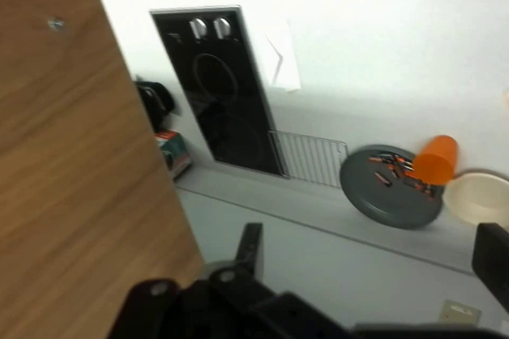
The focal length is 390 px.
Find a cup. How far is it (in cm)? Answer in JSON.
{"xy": [434, 161], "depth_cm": 74.2}
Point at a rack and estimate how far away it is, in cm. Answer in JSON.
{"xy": [315, 157], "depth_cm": 103.9}
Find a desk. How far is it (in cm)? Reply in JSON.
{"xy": [389, 64], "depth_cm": 74.6}
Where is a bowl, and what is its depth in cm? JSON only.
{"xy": [485, 201], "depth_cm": 83.8}
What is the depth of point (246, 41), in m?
0.89
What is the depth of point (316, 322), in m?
0.09
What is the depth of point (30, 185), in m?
0.26
